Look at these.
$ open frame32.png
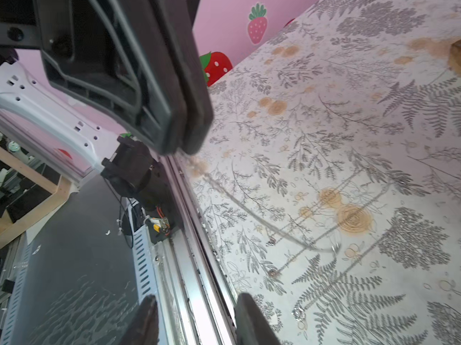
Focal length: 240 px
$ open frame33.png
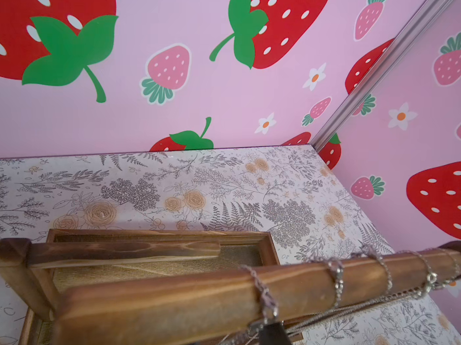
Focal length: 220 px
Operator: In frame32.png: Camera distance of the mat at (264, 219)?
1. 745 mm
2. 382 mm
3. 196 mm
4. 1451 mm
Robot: 2
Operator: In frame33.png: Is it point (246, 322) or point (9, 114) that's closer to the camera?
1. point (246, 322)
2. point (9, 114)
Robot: 1
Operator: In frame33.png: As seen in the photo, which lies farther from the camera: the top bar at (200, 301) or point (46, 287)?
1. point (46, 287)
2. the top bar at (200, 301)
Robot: 1
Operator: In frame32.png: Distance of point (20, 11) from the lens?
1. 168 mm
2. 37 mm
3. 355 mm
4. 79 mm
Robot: 4
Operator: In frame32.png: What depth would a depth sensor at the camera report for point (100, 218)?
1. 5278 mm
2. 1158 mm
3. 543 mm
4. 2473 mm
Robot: 3
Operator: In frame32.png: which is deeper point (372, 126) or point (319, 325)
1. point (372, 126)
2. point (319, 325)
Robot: 1
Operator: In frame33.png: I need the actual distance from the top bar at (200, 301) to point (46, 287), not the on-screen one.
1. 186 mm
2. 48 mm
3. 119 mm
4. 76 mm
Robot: 1
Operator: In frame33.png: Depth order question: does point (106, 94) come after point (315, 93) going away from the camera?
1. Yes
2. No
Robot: 2
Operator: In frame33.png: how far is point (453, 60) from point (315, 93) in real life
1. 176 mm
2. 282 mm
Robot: 2
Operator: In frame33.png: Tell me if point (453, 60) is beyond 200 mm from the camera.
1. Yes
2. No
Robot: 1
